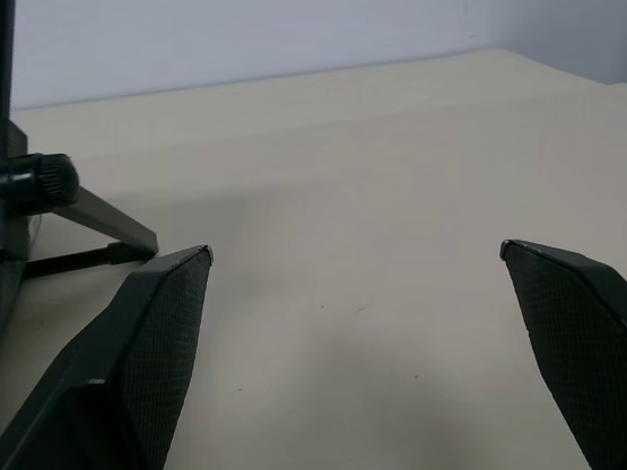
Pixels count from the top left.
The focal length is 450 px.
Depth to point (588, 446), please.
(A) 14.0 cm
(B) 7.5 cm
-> (B) 7.5 cm
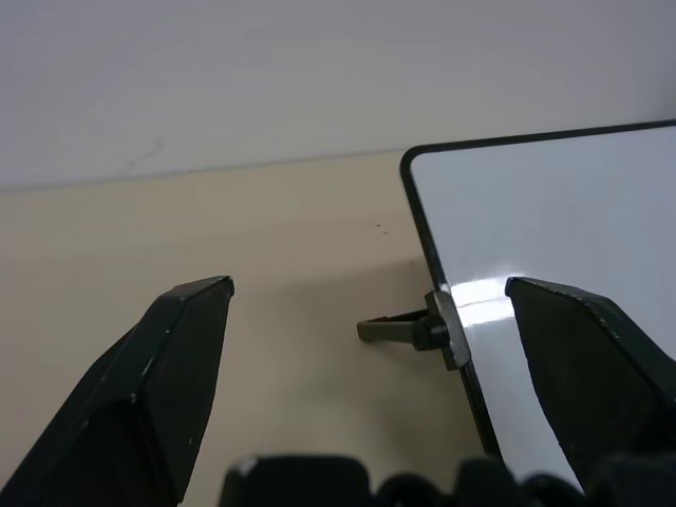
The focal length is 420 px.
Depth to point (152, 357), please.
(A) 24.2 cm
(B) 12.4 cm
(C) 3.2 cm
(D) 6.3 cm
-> (D) 6.3 cm
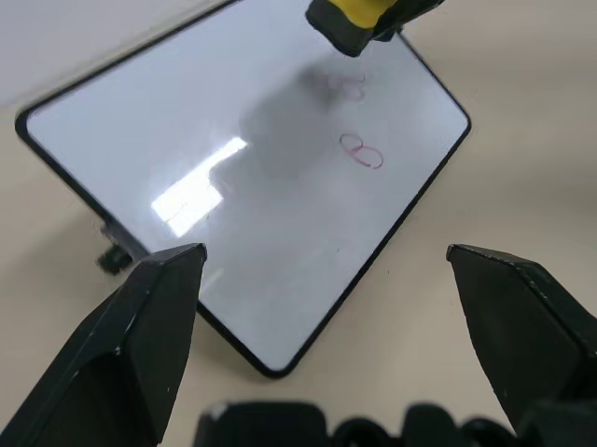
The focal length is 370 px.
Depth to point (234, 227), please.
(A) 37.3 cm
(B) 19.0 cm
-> (B) 19.0 cm
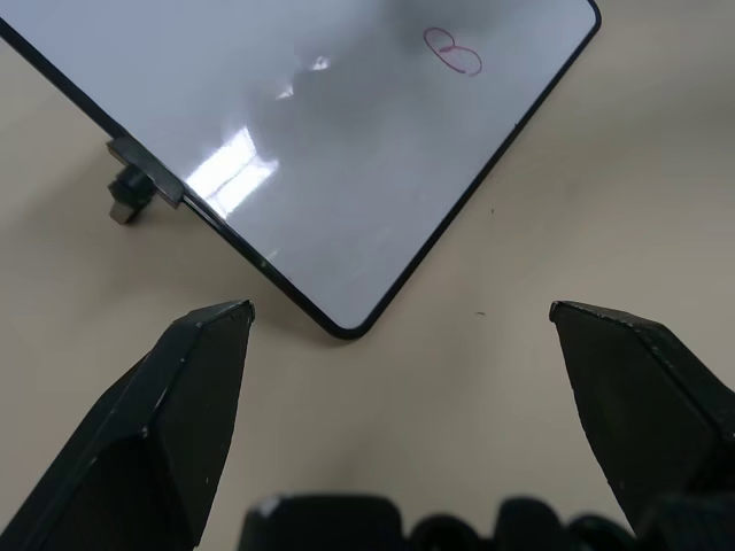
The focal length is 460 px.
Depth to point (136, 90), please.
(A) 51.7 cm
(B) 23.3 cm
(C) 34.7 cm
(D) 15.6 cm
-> (D) 15.6 cm
